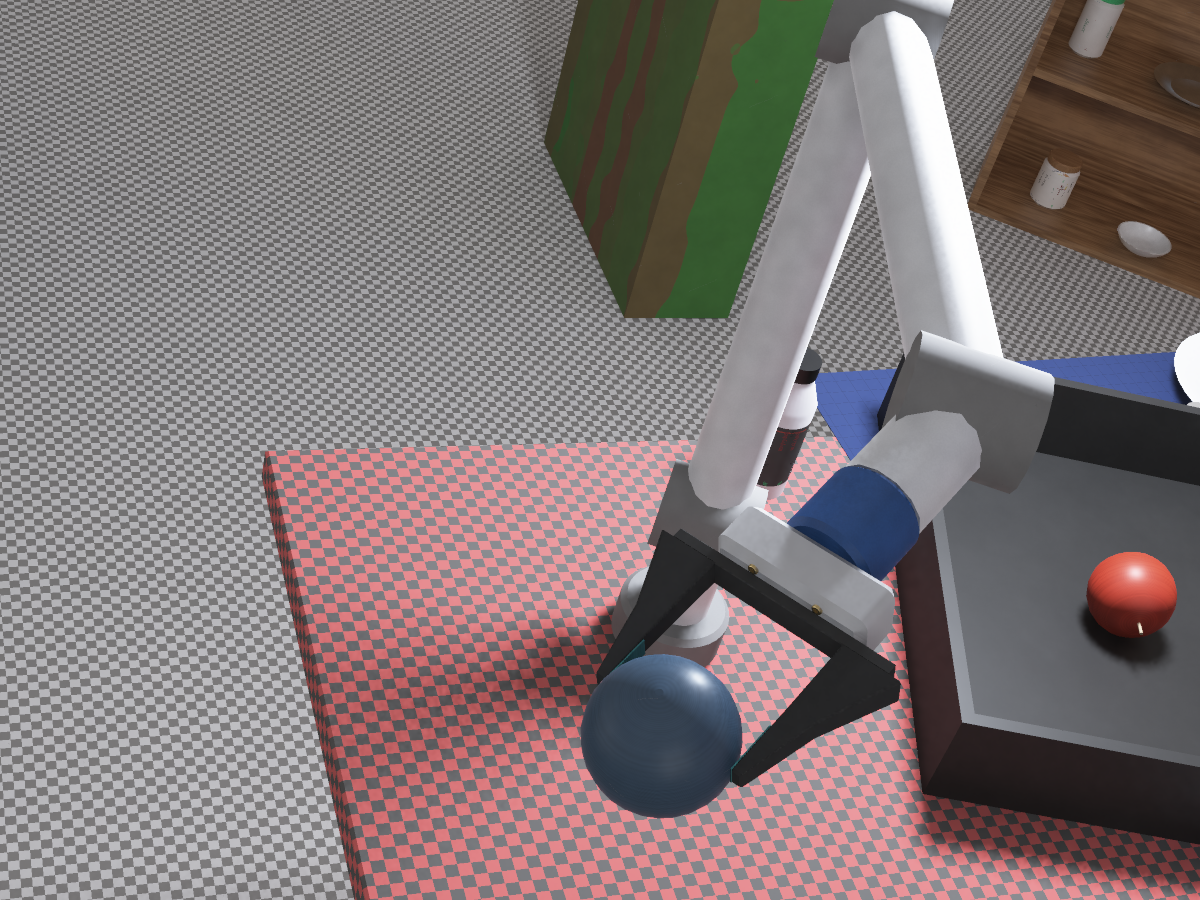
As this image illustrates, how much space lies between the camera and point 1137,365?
1.658 metres

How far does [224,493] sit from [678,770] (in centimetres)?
171.8

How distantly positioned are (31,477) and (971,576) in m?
1.358

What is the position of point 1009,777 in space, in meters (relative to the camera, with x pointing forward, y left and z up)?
(1.192, -0.271, -0.216)

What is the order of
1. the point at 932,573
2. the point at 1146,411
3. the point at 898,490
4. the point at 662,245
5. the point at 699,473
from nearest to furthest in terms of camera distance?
the point at 898,490, the point at 699,473, the point at 932,573, the point at 1146,411, the point at 662,245

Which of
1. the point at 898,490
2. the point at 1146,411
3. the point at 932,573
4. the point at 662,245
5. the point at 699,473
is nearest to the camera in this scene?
the point at 898,490

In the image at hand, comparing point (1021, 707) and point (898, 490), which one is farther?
point (1021, 707)

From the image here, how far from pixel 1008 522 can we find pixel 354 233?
162.1 centimetres

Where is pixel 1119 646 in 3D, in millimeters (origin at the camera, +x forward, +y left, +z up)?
(1358, -391, -148)

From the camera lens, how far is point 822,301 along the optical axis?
1.106m

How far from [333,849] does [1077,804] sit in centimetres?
100.4

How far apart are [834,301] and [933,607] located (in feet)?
5.859

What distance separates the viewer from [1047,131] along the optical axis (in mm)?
3434

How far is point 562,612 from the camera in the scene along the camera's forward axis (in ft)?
4.124

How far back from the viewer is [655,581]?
785 millimetres

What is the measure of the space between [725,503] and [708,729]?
0.450 m

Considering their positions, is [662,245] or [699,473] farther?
[662,245]

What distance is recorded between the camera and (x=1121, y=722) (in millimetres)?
1297

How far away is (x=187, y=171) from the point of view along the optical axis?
286.1 cm

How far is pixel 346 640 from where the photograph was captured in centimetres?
119.3

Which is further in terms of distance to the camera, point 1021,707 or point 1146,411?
point 1146,411

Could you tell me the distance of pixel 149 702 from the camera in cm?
207.0

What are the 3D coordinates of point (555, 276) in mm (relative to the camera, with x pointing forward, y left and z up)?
(2876, 71, 277)
